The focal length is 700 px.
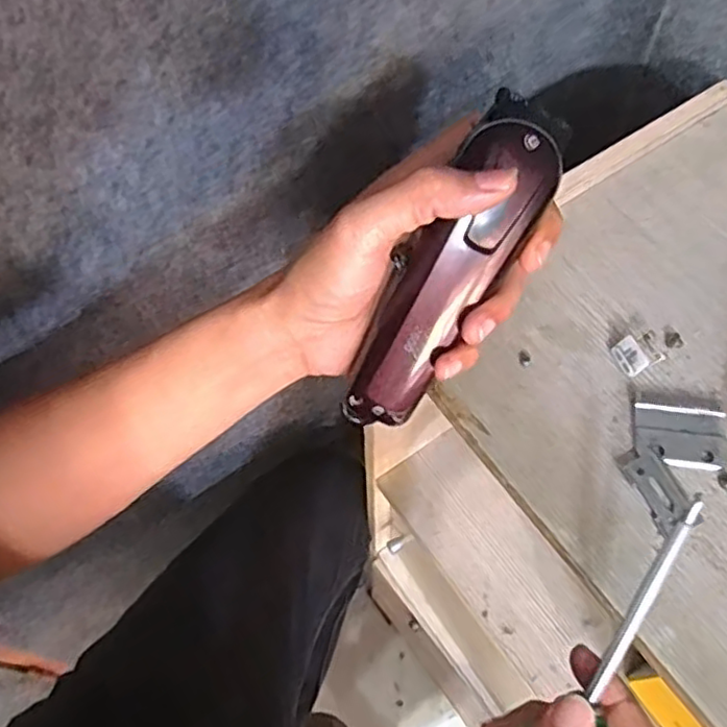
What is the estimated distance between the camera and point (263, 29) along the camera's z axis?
390mm

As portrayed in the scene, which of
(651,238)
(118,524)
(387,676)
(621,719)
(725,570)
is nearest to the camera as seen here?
(621,719)

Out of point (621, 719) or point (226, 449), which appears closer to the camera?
point (621, 719)

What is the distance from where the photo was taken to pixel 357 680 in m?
1.128

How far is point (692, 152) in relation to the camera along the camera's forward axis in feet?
1.453

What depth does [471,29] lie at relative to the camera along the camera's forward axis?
0.497 meters

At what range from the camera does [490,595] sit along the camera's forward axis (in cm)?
58.3

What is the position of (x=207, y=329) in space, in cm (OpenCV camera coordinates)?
(-7.5, -1.6, 33.8)

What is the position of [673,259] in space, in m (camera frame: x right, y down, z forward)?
(0.182, -0.061, 0.405)

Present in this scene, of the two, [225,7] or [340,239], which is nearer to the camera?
[340,239]

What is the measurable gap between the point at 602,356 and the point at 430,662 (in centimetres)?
87.6

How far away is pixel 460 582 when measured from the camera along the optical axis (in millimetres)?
585

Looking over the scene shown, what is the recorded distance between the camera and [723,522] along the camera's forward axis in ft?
1.086

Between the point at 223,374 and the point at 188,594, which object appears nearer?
the point at 223,374

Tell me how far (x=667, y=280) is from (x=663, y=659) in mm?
208

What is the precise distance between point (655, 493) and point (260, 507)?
1.513 feet

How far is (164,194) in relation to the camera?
17.25 inches

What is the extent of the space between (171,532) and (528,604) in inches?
16.75

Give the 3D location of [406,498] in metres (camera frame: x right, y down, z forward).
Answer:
(0.039, 0.122, 0.624)

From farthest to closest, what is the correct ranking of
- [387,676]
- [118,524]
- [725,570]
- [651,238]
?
1. [387,676]
2. [118,524]
3. [651,238]
4. [725,570]

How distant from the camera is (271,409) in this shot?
2.448 ft

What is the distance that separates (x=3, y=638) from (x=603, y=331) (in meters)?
0.711

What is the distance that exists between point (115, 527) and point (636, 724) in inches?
22.93
